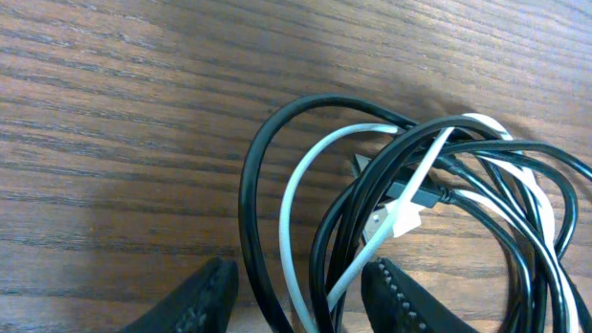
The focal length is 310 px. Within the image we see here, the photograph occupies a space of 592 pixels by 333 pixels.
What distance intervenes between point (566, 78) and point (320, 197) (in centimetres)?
16.4

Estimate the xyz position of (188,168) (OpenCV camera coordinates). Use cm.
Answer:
(-3.4, 0.1, 9.9)

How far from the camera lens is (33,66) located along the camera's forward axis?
0.087 metres

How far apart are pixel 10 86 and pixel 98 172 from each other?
0.105 ft

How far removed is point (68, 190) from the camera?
8.8 centimetres

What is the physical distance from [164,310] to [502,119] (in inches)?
6.40

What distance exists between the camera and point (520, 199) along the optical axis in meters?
0.144

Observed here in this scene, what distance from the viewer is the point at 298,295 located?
0.097 meters

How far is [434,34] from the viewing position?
0.138 m

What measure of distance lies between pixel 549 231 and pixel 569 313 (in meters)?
0.034

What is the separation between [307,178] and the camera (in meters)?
0.112

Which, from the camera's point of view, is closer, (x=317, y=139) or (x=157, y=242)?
(x=157, y=242)

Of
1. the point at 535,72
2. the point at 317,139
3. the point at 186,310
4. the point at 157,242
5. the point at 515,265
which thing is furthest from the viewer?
the point at 535,72

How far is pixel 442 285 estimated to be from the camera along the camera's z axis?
0.423 feet

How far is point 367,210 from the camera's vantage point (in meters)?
0.104

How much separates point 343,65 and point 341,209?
56 millimetres

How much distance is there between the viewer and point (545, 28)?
0.166 metres

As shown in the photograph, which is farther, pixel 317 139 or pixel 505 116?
pixel 505 116

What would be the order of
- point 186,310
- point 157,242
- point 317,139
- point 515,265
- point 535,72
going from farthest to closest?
point 535,72 → point 515,265 → point 317,139 → point 157,242 → point 186,310

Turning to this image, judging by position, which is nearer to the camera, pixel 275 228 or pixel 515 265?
pixel 275 228

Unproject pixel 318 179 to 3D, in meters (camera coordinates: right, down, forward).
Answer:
(0.008, 0.005, 0.114)

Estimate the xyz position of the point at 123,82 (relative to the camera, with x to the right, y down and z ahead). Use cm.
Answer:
(-5.2, -2.5, 9.5)

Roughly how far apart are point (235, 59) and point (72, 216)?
0.069 meters
